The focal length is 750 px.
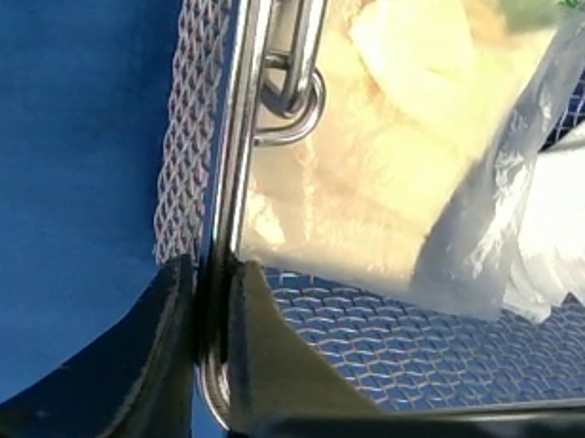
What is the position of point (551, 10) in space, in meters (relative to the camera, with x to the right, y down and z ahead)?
(0.066, -0.054, 0.193)

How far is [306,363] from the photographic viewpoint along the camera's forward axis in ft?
0.305

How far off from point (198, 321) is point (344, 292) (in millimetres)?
77

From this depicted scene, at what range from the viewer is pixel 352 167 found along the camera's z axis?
182mm

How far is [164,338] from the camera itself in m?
0.100

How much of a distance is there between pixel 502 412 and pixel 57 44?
0.454 ft

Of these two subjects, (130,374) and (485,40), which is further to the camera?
(485,40)

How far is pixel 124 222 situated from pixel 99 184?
13 millimetres

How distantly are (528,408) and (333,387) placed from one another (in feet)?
0.391

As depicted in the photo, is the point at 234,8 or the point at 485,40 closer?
the point at 234,8

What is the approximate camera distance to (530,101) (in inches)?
8.05

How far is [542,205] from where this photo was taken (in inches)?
8.94

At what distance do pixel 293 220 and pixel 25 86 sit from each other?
0.236 ft

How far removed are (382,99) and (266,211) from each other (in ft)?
0.125

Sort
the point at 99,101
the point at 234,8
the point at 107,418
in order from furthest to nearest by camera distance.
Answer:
1. the point at 99,101
2. the point at 234,8
3. the point at 107,418

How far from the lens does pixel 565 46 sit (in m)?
0.204

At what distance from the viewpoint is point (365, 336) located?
194 millimetres

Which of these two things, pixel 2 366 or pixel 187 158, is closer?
pixel 187 158

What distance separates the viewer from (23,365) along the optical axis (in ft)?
0.666

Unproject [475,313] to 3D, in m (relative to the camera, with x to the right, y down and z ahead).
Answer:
(0.052, 0.027, 0.217)

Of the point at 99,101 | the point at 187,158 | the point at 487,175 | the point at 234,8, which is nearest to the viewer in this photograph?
the point at 234,8

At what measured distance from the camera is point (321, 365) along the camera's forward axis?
0.309 ft

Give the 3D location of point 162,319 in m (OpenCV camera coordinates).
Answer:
(-0.019, 0.014, 0.107)
